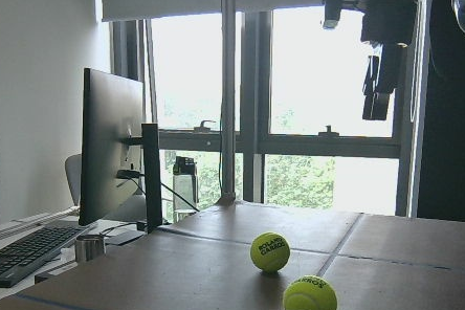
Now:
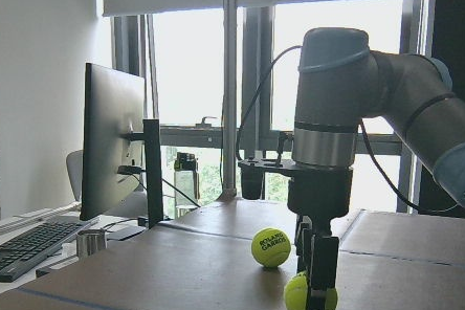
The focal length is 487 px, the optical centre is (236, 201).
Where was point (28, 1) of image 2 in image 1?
[27, 6]
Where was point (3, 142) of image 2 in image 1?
[2, 147]
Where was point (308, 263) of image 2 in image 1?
moved
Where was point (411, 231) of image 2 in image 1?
[410, 235]
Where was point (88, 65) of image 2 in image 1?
[86, 70]
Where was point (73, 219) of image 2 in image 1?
[72, 224]
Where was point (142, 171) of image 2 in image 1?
[141, 175]
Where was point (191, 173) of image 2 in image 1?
[189, 177]
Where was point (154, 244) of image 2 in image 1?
[153, 249]
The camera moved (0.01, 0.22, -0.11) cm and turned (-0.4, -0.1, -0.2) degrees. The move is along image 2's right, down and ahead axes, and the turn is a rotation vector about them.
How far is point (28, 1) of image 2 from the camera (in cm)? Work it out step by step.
Match in image 1: (27, 6)
Lens distortion: small
With the camera's turn undone = (27, 6) rotated by (0.4, 0.1, 0.2) degrees = (28, 1)
Shift in x = 28 - 28 = 0 px, too small to triangulate
Depth ≈ 230.8 cm
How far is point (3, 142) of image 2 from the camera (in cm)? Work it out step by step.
Match in image 1: (2, 147)
Lens distortion: small
With the camera's turn undone = (2, 147) rotated by (0.4, 0.1, 0.2) degrees = (3, 143)
Shift in y = 143 - 142 = 1 px, too small to triangulate
Depth ≈ 219.9 cm
